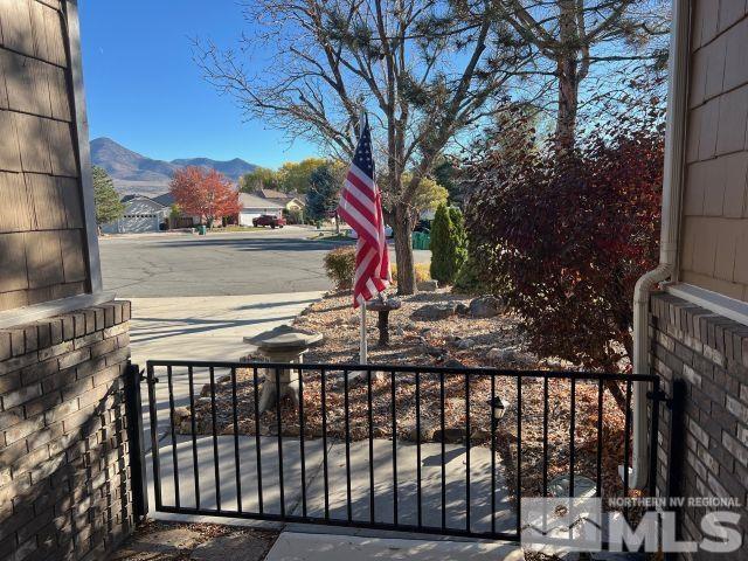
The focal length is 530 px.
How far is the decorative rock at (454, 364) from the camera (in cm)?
566.8
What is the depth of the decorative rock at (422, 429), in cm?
418.6
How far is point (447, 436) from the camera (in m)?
4.06
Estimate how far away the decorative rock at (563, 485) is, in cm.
301.7
